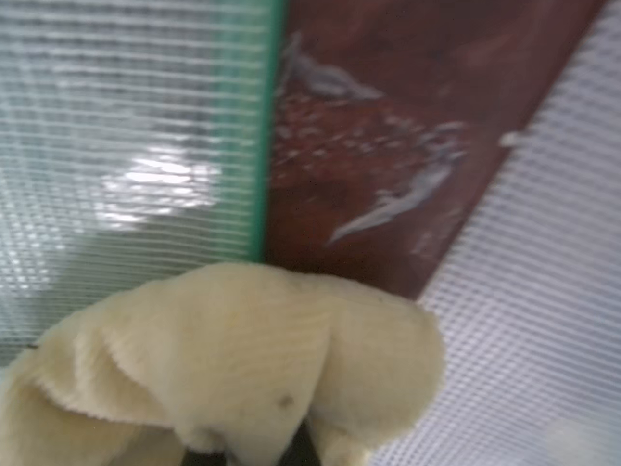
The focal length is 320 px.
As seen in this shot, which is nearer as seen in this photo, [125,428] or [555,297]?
[125,428]

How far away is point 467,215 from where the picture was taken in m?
0.093

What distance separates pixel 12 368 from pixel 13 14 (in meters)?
0.076

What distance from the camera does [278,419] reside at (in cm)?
7.1

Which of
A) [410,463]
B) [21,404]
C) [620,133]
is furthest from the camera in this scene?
[410,463]

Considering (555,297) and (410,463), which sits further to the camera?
(410,463)

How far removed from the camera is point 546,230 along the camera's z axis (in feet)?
0.314

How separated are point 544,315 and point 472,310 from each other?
1.9 cm

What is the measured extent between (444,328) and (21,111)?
0.426 ft

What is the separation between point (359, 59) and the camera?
0.073 metres

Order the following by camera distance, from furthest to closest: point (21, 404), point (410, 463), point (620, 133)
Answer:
point (410, 463)
point (620, 133)
point (21, 404)

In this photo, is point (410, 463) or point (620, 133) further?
point (410, 463)

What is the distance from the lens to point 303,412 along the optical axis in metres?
0.074

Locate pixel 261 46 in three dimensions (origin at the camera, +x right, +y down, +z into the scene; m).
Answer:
(-0.011, -0.039, 0.069)

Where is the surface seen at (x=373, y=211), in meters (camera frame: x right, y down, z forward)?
(0.016, -0.006, 0.090)

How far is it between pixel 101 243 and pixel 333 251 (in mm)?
67

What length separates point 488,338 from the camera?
0.366 ft

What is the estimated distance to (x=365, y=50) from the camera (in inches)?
2.86

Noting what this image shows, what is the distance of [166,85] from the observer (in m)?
0.069

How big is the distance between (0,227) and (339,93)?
0.328 feet

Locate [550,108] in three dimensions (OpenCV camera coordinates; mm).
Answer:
(52, -26, 82)

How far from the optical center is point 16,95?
65 millimetres

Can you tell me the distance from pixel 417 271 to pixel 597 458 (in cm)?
10.0
